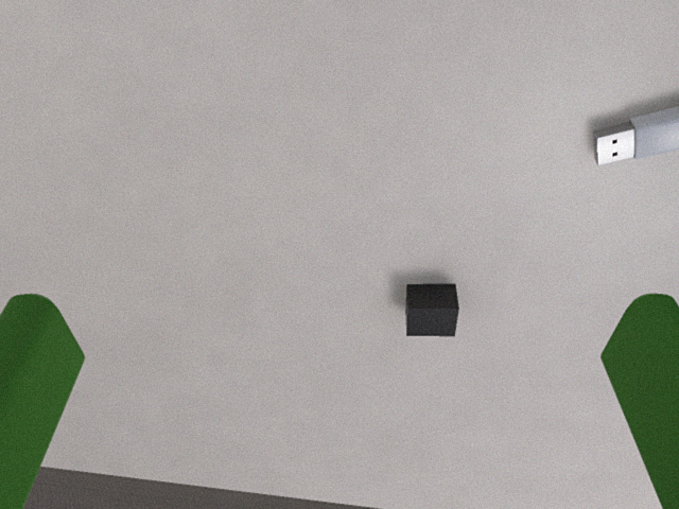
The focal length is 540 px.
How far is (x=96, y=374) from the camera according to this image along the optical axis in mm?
311

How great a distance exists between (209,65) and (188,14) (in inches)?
0.65

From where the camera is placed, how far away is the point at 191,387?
0.32m

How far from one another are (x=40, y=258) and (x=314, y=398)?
0.533 ft

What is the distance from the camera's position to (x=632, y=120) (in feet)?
0.59

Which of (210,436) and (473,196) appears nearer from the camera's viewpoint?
(473,196)

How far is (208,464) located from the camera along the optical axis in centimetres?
38.7

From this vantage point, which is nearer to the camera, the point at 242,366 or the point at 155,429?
the point at 242,366

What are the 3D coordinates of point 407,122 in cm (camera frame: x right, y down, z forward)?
(2.4, -4.6, 18.8)

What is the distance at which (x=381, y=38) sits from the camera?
0.17 meters

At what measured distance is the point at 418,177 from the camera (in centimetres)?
20.4

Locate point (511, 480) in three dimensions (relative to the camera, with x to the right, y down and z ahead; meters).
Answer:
(0.123, 0.162, 0.383)

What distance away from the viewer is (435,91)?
0.589ft

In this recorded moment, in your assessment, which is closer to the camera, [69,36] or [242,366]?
[69,36]

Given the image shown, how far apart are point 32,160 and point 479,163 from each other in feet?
0.55

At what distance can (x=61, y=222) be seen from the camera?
0.23 metres

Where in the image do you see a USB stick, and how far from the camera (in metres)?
[675,128], 0.176 metres

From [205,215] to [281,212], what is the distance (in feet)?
0.10

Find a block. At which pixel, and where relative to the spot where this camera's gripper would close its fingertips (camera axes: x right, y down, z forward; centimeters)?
[431,310], offset (3.9, 1.1, 13.6)
